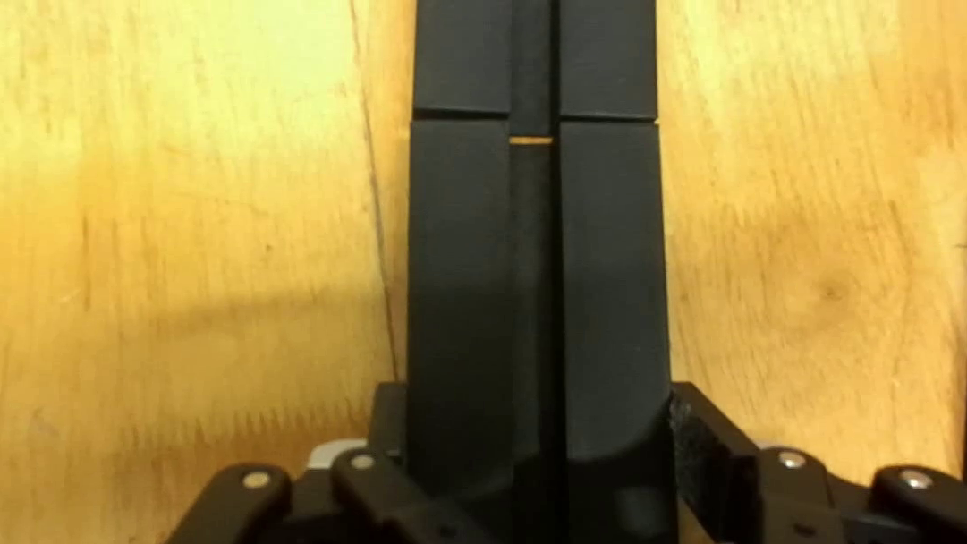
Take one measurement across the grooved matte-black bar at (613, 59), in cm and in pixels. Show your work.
Actual size ≈ 2.5 cm
Edges: (559, 59), (655, 59)
Size in pixels = 655 - 559 = 96 px
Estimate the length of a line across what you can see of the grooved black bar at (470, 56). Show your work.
Actual size ≈ 2.4 cm
Edges: (416, 56), (510, 57)
Size in pixels = √((510 - 416)² + (57 - 56)²) = 94 px
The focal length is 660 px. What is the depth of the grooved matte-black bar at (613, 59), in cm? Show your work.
Depth = focal length · actual size / size in pixels = 660 · 2.5 / 96 = 17.2 cm
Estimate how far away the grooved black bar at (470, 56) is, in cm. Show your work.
Depth = focal length · actual size / size in pixels = 660 · 2.4 / 94 = 16.9 cm
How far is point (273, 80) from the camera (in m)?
0.182
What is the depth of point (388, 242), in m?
0.176
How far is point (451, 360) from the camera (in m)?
0.155
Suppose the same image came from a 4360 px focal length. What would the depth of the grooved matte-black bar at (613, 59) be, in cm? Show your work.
Depth = focal length · actual size / size in pixels = 4360 · 2.5 / 96 = 113.5 cm
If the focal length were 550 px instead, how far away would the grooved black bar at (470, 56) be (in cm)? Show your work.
Depth = focal length · actual size / size in pixels = 550 · 2.4 / 94 = 14.0 cm
